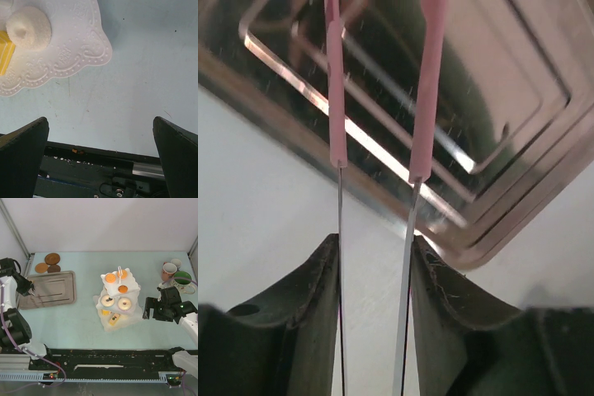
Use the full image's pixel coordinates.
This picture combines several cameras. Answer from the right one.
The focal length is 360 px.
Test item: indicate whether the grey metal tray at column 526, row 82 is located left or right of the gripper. Right.
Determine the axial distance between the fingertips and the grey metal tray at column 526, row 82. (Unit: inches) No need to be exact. 7in.
